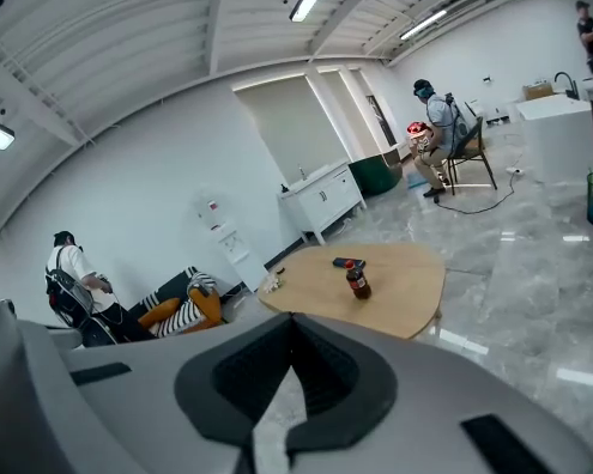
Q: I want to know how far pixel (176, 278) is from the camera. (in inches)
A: About 77.3 in.
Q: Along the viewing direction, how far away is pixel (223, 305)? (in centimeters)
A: About 218.4 cm.
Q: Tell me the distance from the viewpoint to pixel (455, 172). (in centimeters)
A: About 167.8 cm.
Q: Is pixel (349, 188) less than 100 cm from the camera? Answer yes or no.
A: No.
